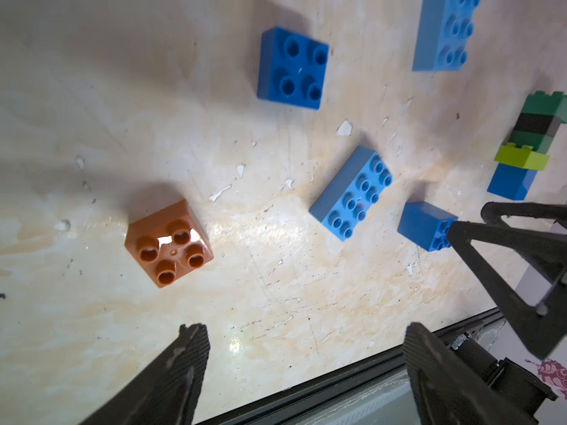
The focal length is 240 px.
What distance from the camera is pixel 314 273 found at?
8.42 inches

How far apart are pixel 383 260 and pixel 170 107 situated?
234 millimetres

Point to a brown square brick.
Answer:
(168, 244)

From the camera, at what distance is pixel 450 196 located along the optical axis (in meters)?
0.263

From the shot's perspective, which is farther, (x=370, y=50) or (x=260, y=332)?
(x=260, y=332)

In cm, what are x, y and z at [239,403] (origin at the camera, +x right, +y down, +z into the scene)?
(-4.1, 17.2, 23.9)

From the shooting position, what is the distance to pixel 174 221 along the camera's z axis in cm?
12.6

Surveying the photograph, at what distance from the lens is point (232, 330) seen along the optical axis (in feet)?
0.650

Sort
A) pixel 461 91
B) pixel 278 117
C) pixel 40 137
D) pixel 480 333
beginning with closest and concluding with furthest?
pixel 40 137 → pixel 278 117 → pixel 461 91 → pixel 480 333

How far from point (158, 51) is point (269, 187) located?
8.7 centimetres

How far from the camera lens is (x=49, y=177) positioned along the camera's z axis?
114 mm

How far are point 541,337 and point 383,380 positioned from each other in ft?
1.030

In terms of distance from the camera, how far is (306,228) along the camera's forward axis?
0.189 meters

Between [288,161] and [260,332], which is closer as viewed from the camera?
[288,161]

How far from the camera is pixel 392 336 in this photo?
33.6 centimetres

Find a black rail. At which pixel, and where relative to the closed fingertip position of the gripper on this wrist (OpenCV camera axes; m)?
(328, 382), offset (0.049, 0.151, 0.203)

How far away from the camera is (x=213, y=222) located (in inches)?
6.10

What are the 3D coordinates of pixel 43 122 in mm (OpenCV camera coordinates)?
(-99, -35, 106)

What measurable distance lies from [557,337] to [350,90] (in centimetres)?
17.9
